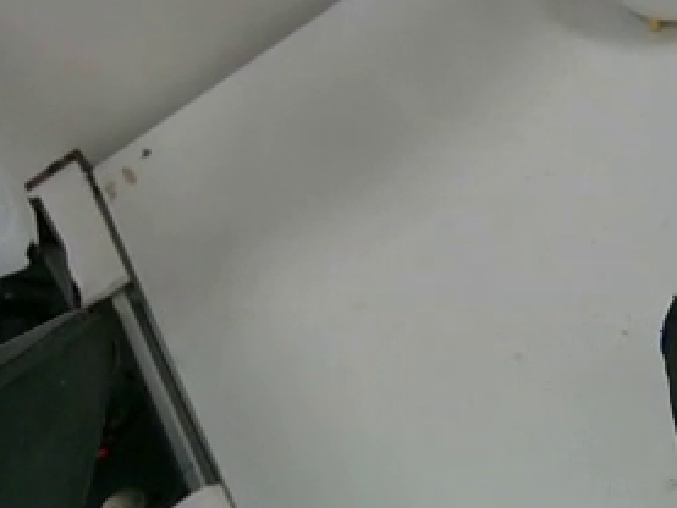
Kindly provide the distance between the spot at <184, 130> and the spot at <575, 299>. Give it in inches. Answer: Roughly 16.1 inches.
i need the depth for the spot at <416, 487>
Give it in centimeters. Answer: Roughly 47.9 centimeters.
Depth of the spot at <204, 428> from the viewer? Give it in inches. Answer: Its depth is about 22.5 inches.
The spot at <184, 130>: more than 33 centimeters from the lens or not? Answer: Yes.
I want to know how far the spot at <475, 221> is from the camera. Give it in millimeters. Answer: Close to 581 millimeters.
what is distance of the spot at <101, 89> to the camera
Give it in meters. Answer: It's roughly 0.821 meters from the lens.
